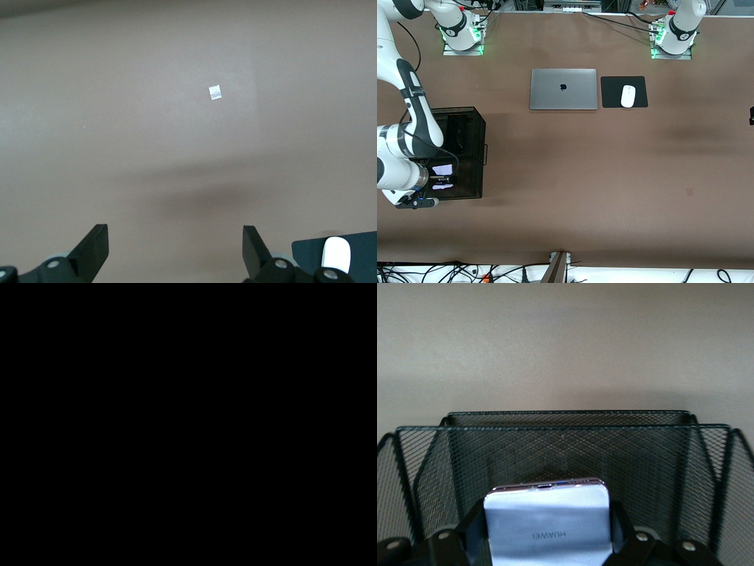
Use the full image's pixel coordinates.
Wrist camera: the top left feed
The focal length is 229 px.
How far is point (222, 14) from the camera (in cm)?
50.4
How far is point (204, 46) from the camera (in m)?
0.514
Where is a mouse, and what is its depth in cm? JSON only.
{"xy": [336, 254], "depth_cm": 52.3}
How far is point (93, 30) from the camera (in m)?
0.526
